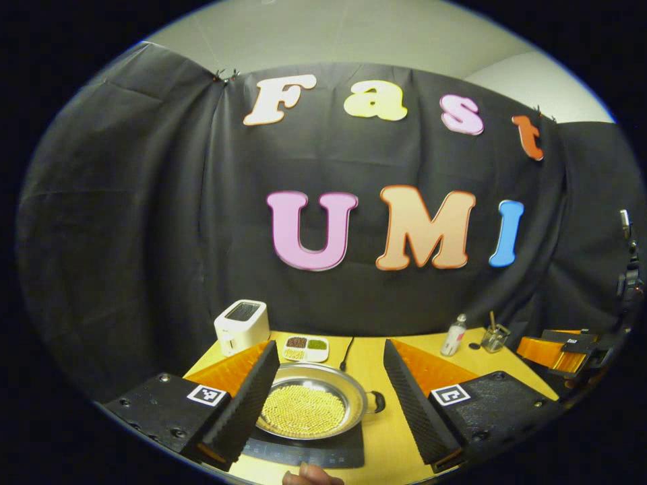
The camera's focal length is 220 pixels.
1. Which is nearer to the camera, would you say: point (348, 167) or point (242, 261)?
point (348, 167)
2. What depth would a depth sensor at the camera report for point (269, 130)? Measure in cm.
65.8
3. If I'm looking through this camera, how far away is point (366, 203)? Measure in cm.
64.6
4. If you stretched a string from point (497, 337) straight to point (408, 116), how long would it be? Measure in cm.
95.7
